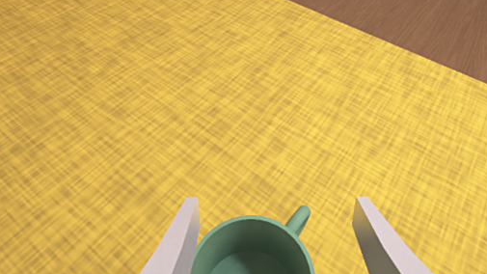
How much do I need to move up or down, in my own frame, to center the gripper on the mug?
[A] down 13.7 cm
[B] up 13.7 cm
[A]
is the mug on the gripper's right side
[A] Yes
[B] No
[B]
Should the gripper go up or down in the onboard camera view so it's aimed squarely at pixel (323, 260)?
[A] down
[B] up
[A]
